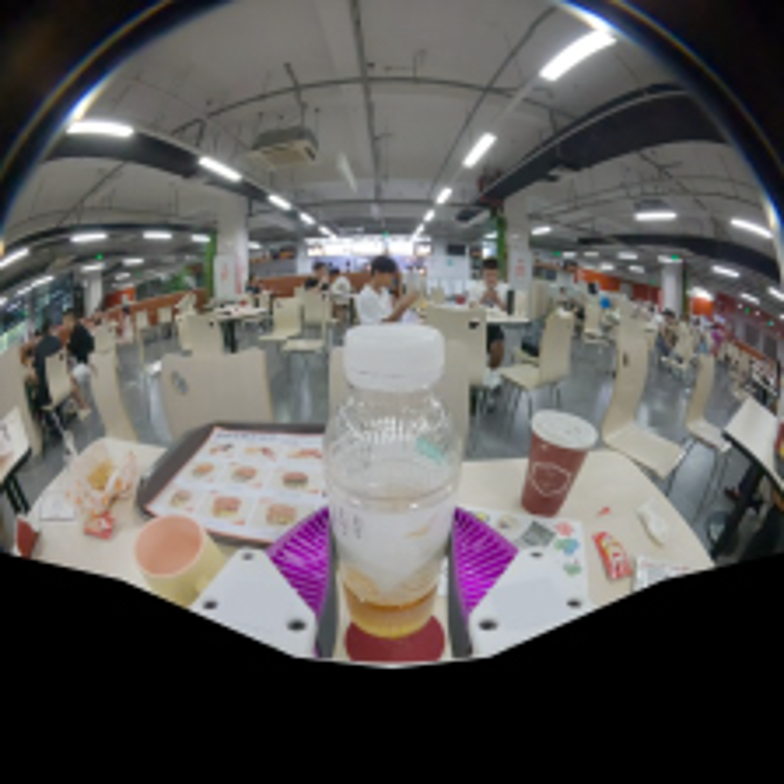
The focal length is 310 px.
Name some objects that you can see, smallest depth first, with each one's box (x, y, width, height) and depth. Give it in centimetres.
1. beige cup: [136, 514, 88, 92]; 21.3 cm
2. red ketchup packet: [592, 532, 42, 49]; 23.6 cm
3. red paper cup: [522, 410, 76, 108]; 30.1 cm
4. beige chair: [161, 350, 112, 88]; 70.3 cm
5. beige chair: [329, 340, 140, 108]; 75.1 cm
6. beige chair: [602, 332, 84, 158]; 116.0 cm
7. beige chair: [500, 312, 74, 108]; 168.5 cm
8. beige chair: [186, 315, 38, 42]; 190.3 cm
9. beige chair: [259, 298, 42, 45]; 336.2 cm
10. beige chair: [581, 301, 28, 45]; 424.4 cm
11. beige chair: [158, 308, 17, 32]; 527.6 cm

